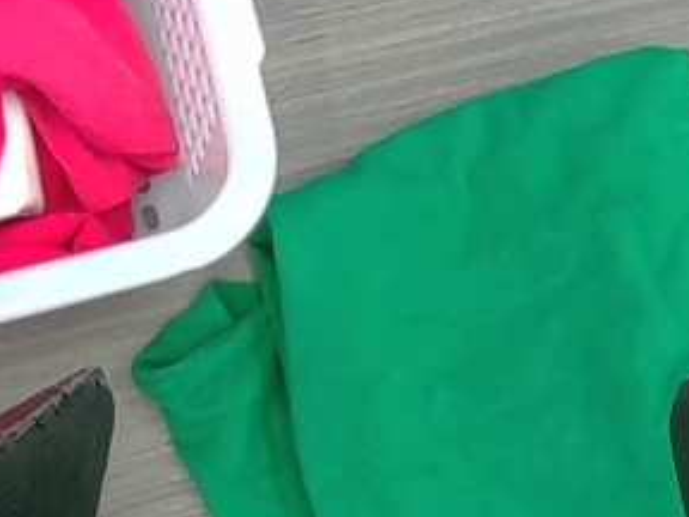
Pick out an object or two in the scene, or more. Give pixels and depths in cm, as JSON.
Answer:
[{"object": "basket wall", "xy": [192, 8], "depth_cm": 31.6}]

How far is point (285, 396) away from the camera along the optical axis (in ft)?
1.164

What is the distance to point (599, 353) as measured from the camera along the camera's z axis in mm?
358

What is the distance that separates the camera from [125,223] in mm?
368

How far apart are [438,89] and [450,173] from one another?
0.218ft

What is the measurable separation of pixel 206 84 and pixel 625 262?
0.174m

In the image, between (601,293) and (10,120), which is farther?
(601,293)

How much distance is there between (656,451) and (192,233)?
197 millimetres

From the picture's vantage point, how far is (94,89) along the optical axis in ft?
1.082

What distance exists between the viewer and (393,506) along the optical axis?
34.3cm

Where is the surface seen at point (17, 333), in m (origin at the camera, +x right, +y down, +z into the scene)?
(-0.127, 0.030, 0.377)

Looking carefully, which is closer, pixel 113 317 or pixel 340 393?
pixel 340 393

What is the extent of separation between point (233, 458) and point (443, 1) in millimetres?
220

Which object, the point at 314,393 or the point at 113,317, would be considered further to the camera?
the point at 113,317

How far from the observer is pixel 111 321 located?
37.9 cm

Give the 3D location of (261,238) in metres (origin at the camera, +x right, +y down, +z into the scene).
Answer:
(-0.031, -0.008, 0.368)

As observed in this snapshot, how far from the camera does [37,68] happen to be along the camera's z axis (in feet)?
1.039

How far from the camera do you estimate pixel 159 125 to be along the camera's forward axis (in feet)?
1.158
